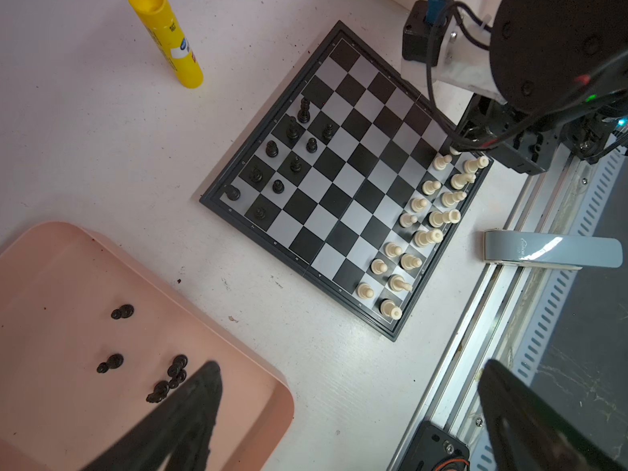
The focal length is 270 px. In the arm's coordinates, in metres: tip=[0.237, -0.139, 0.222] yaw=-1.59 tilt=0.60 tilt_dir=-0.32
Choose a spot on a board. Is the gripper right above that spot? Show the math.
Board: pixel (326, 225)
Where the gripper would land: (307, 296)
Offset right in the picture ~ 0.019 m
Offset up in the picture ~ 0.073 m
Picture right, in the arm's axes = (cos(yaw), sin(yaw)) = (cos(-1.59), sin(-1.59)) = (-0.019, -1.000)
Picture up, in the arm's axes = (-sin(yaw), cos(yaw)) = (1.000, -0.019)
Move = offset right * picture right + offset up * picture up = 0.019 * (-0.019, -1.000) + 0.073 * (1.000, -0.019) = (0.073, -0.020) m
New position = tip + move = (0.237, -0.139) + (0.073, -0.020) = (0.310, -0.159) m
Distance to move = sqrt(0.073**2 + (-0.020)**2) = 0.076 m
Lined up (within 0.02 m)? 0.076 >= 0.02, so no
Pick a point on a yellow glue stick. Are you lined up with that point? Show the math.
Yellow glue stick: pixel (157, 26)
Where the gripper would land: (307, 296)
Offset right in the picture ~ -0.125 m
Offset up in the picture ~ 0.210 m
Picture right, in the arm's axes = (cos(yaw), sin(yaw)) = (cos(-1.59), sin(-1.59)) = (-0.019, -1.000)
Picture up, in the arm's axes = (-sin(yaw), cos(yaw)) = (1.000, -0.019)
Move = offset right * picture right + offset up * picture up = -0.125 * (-0.019, -1.000) + 0.210 * (1.000, -0.019) = (0.212, 0.121) m
New position = tip + move = (0.237, -0.139) + (0.212, 0.121) = (0.449, -0.018) m
Distance to move = sqrt(0.212**2 + 0.121**2) = 0.244 m
Lined up (within 0.02 m)? 0.244 >= 0.02, so no
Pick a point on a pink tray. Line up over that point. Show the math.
Pink tray: pixel (45, 413)
Where the gripper would land: (307, 296)
Offset right in the picture ~ -0.232 m
Offset up in the picture ~ -0.088 m
Picture right, in the arm's axes = (cos(yaw), sin(yaw)) = (cos(-1.59), sin(-1.59)) = (-0.019, -1.000)
Picture up, in the arm's axes = (-sin(yaw), cos(yaw)) = (1.000, -0.019)
Move = offset right * picture right + offset up * picture up = -0.232 * (-0.019, -1.000) + (-0.088) * (1.000, -0.019) = (-0.084, 0.234) m
New position = tip + move = (0.237, -0.139) + (-0.084, 0.234) = (0.153, 0.095) m
Distance to move = sqrt((-0.084)**2 + 0.234**2) = 0.249 m
Lined up before the move (within 0.02 m)? 0.249 >= 0.02, so no
